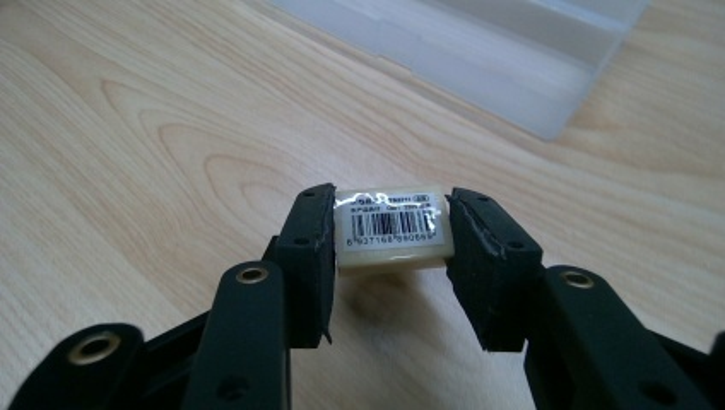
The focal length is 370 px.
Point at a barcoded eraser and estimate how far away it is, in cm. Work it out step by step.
Location: (394, 236)
Endpoints: (391, 189), (396, 271)
Apparent size = √((396 − 391)² + (271 − 189)²) = 82 px
True size ≈ 2.3 cm
Distance = focal length × true size / apparent size = 370 × 2.3 / 82 = 10.4 cm
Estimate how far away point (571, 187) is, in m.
0.148
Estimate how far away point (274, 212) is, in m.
0.137
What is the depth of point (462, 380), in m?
0.108
